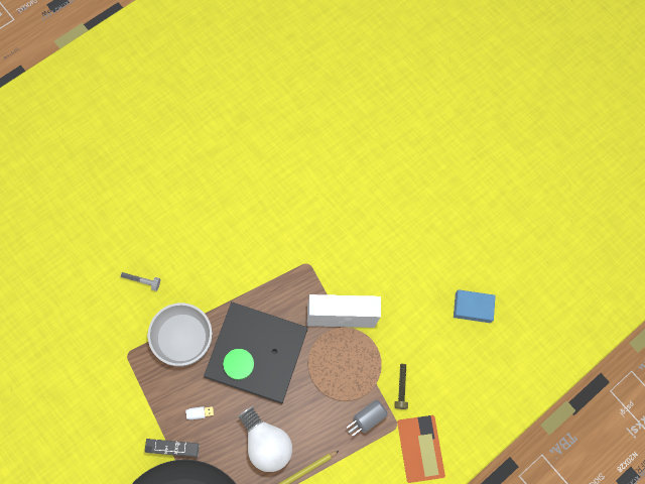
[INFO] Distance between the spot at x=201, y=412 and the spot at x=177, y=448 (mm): 56
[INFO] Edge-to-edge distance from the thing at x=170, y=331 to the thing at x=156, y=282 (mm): 34
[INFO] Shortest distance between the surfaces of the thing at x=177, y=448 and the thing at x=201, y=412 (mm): 31
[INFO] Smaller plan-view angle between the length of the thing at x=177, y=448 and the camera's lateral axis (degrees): 5
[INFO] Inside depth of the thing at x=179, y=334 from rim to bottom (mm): 26
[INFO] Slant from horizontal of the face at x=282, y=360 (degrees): 0
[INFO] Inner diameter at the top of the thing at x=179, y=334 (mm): 82
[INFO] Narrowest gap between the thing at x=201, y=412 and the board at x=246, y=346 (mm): 34
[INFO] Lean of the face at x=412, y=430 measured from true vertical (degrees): 90
